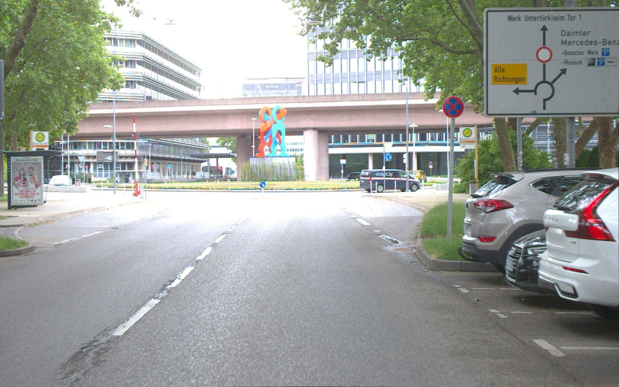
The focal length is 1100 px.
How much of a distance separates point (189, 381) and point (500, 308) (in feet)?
18.4

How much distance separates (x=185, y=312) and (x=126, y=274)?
4952mm

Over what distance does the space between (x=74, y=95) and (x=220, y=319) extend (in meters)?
53.5

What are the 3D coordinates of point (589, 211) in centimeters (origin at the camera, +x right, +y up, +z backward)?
(263, -20, -1032)

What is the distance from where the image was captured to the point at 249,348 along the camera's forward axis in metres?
9.76

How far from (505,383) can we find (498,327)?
3.00m

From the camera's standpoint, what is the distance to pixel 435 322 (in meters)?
11.5

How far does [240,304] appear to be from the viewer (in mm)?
13116

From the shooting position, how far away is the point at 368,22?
35.5 m

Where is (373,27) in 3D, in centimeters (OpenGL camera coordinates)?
(249, 604, -4145)

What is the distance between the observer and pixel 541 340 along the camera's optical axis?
10.4 metres

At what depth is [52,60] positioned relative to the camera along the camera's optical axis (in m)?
75.0

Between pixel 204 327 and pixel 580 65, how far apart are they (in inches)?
420

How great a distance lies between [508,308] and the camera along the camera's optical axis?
12955mm

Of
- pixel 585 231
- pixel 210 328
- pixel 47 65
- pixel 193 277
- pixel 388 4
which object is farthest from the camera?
pixel 47 65

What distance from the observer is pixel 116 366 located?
8.89 metres

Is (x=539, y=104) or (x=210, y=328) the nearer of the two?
(x=210, y=328)

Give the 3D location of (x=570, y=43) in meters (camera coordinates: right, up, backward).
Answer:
(4.59, 2.53, -19.27)

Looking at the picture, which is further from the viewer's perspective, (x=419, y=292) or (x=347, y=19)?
(x=347, y=19)

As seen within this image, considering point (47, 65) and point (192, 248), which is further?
point (47, 65)

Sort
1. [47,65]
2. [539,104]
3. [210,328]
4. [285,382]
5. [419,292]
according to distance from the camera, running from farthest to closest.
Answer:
[47,65] → [539,104] → [419,292] → [210,328] → [285,382]

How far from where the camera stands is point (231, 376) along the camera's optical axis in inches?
329

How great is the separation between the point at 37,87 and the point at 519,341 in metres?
57.8
